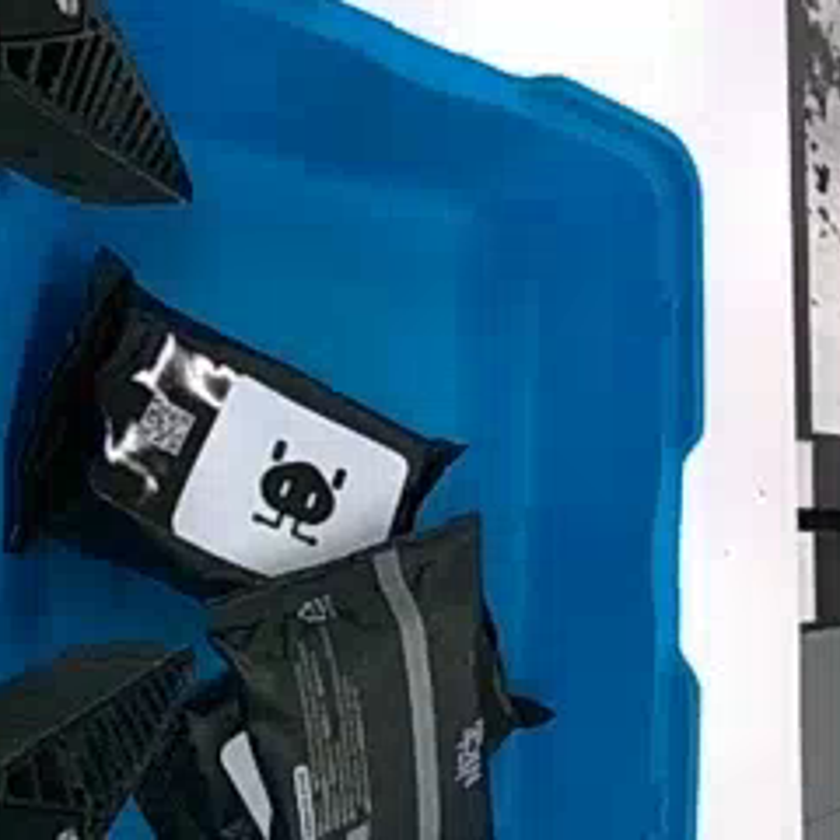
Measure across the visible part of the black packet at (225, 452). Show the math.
Real size ~ 7.3 cm
Endpoints: (157, 574), (277, 360)
Apparent size = sqrt((277 - 157)**2 + (574 - 360)**2) = 245 px
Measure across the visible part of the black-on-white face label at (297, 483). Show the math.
Real size ~ 5.2 cm
Endpoints: (256, 567), (330, 420)
Apparent size = sqrt((330 - 256)**2 + (567 - 420)**2) = 165 px
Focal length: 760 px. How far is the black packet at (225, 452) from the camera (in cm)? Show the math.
Distance from the camera = focal length * real size / apparent size = 760 * 7.3 / 245 = 22.6 cm
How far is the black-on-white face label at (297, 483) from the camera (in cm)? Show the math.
Distance from the camera = focal length * real size / apparent size = 760 * 5.2 / 165 = 24.0 cm
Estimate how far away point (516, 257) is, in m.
0.32
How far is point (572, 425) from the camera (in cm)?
31.1
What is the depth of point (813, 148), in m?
1.84
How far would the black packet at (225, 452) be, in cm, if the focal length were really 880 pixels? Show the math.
Distance from the camera = focal length * real size / apparent size = 880 * 7.3 / 245 = 26.2 cm
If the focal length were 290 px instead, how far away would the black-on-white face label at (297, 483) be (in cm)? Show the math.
Distance from the camera = focal length * real size / apparent size = 290 * 5.2 / 165 = 9.1 cm
